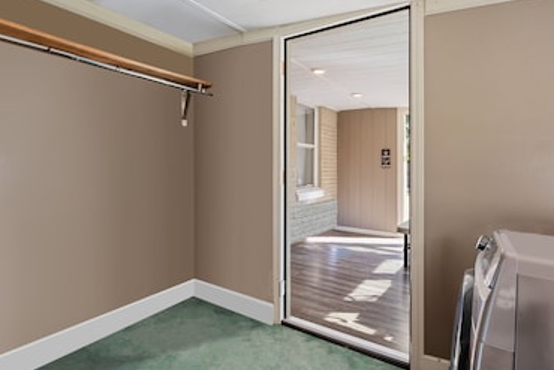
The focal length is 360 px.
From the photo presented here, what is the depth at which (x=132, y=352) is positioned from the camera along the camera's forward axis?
2.24 meters

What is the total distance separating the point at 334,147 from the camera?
7256mm

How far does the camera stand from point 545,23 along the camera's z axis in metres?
2.03

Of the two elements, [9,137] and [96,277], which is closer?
[9,137]

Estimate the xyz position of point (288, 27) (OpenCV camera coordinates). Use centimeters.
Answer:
(5, -118, 265)

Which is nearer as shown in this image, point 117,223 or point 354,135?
point 117,223

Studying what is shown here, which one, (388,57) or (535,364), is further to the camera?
(388,57)

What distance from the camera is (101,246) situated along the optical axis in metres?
2.36

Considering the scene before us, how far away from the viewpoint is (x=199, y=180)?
3.13m

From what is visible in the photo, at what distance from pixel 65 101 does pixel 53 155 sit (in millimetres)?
355

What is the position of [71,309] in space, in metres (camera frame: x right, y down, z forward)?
(-1.37, 0.81, 2.17)

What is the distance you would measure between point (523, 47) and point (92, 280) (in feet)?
9.54

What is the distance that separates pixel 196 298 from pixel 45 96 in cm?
207

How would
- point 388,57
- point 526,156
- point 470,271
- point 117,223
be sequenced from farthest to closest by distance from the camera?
point 388,57 > point 117,223 > point 526,156 > point 470,271

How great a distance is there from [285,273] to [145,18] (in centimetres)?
220

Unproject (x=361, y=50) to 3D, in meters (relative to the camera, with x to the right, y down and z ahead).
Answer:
(0.75, -1.28, 3.48)

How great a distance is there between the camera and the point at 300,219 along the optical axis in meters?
5.87

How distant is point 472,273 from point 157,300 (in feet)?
7.18

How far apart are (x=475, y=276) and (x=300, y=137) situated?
5.00 meters

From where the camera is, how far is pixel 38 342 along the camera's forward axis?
1979 mm

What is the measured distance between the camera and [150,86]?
8.67 ft

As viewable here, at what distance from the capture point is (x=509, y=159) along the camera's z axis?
2113 mm

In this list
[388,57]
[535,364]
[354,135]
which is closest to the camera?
[535,364]
